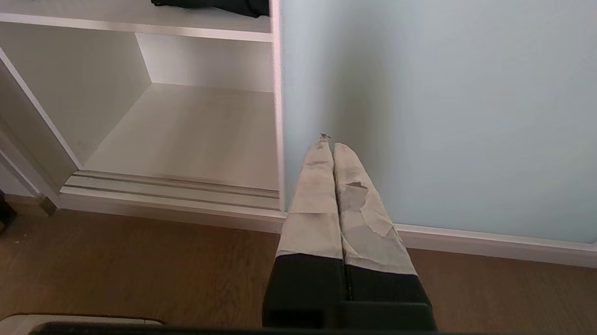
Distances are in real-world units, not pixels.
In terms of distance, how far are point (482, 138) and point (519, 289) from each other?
1.549ft

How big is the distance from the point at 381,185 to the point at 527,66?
336 millimetres

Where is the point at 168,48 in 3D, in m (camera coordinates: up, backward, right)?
(0.427, -1.125, -0.467)

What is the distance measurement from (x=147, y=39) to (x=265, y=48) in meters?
0.42

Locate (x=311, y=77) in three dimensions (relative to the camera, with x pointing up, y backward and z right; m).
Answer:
(0.149, -0.522, 0.021)

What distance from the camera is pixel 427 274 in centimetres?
80.1

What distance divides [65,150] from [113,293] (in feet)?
1.39

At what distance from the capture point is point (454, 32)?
17.23 inches

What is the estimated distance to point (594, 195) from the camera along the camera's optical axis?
642 millimetres

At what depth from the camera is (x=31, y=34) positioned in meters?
0.73

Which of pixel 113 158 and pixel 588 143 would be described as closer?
pixel 588 143

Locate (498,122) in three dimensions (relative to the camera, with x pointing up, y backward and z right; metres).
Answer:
(0.078, -0.538, 0.346)

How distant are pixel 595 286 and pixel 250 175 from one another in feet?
3.10

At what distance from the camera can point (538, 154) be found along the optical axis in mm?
578

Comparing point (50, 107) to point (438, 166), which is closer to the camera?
point (438, 166)

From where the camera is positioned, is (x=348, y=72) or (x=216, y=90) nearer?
(x=348, y=72)

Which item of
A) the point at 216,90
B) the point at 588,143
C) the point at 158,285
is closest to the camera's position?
the point at 588,143

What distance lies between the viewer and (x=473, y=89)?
0.50m

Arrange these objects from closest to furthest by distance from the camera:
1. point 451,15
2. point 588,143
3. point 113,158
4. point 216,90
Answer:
1. point 451,15
2. point 588,143
3. point 113,158
4. point 216,90

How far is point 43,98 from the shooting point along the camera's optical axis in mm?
778

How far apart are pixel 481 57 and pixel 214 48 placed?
89.3cm

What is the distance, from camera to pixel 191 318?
2.384 ft

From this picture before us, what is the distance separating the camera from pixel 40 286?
2.517 ft
